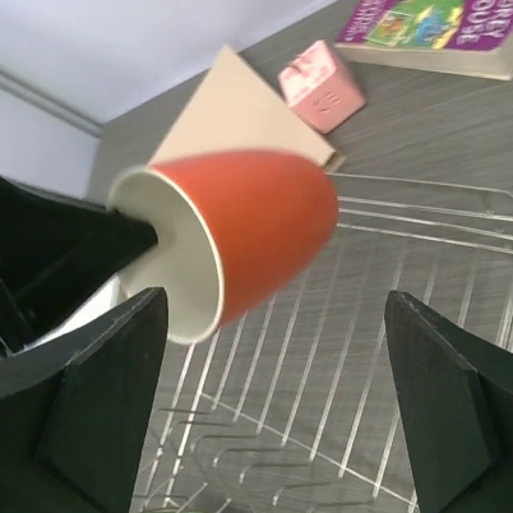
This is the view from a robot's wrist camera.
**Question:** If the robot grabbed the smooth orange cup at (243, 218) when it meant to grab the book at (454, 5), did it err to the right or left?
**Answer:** left

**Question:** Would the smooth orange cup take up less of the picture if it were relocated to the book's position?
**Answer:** yes

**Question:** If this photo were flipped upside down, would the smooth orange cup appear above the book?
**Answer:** yes

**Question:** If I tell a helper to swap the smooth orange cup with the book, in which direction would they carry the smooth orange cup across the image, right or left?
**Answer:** right

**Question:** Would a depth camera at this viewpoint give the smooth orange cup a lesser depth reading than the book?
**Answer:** yes

